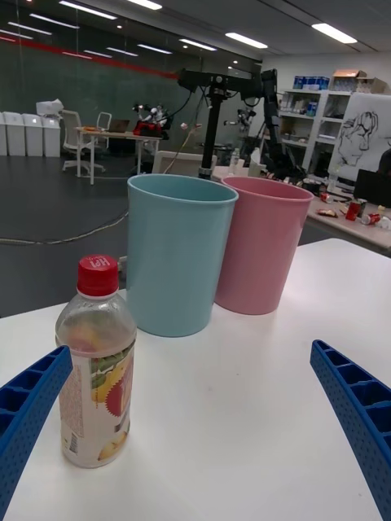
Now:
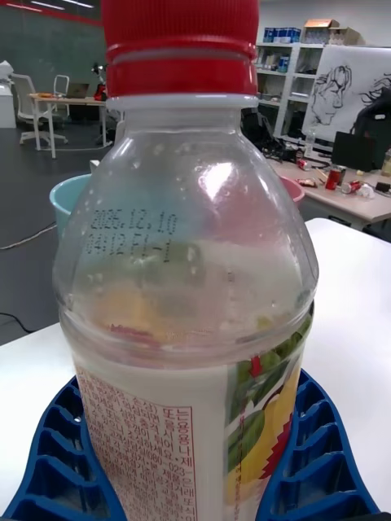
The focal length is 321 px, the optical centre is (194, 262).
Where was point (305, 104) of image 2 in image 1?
[332, 146]
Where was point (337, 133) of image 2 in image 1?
[359, 170]
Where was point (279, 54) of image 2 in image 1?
[308, 100]
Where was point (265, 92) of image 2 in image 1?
[294, 133]
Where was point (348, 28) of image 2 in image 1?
[375, 78]
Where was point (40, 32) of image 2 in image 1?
[90, 76]
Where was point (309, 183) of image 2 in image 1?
[330, 213]
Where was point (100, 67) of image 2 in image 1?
[140, 106]
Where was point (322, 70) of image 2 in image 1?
[349, 115]
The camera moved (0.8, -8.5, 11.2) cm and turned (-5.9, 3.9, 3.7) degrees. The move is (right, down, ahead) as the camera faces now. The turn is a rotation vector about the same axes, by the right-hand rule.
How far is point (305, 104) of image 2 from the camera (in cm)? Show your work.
In image 1: (332, 146)
Lens distortion: small
With the camera's turn undone = (332, 146) rotated by (5.9, -3.9, -3.7) degrees = (303, 102)
Disparity in x = 303 - 305 = -2 px, too small to triangulate
Estimated depth ≈ 626.0 cm
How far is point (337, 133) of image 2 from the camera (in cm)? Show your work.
In image 1: (359, 170)
Lens distortion: small
With the camera's turn undone = (359, 170) rotated by (5.9, -3.9, -3.7) degrees = (330, 127)
Disparity in x = 330 - 337 = -7 px, too small to triangulate
Estimated depth ≈ 218.9 cm
